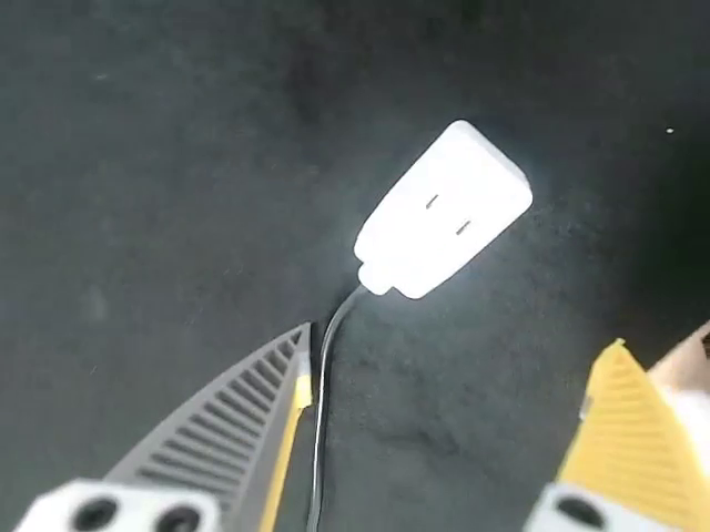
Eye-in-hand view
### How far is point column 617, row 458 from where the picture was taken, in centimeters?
8.5 cm.

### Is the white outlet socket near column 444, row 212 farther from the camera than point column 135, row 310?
No

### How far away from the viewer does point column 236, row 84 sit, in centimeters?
Depth: 16.1 cm.

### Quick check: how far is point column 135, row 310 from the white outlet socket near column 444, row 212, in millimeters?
Somewhere around 125 mm.

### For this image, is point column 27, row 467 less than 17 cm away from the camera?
No

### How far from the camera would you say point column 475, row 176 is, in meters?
It's 0.140 m away.

